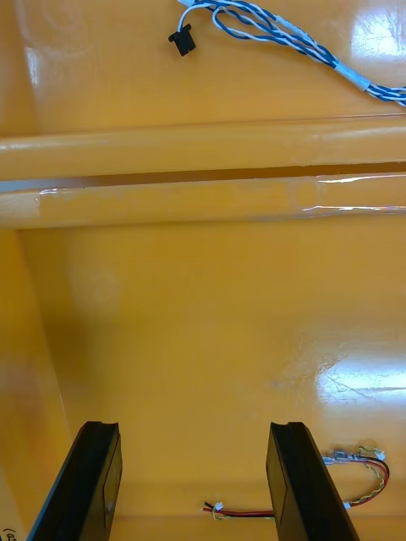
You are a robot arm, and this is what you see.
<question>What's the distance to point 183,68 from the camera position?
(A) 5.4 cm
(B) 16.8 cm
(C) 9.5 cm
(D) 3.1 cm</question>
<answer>B</answer>
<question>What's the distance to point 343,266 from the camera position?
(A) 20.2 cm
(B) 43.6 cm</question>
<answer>A</answer>
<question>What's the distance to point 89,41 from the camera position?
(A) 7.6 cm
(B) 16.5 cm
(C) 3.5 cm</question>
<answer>B</answer>
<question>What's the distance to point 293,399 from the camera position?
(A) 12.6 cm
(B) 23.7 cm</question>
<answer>B</answer>
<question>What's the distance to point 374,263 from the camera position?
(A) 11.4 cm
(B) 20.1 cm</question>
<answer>B</answer>
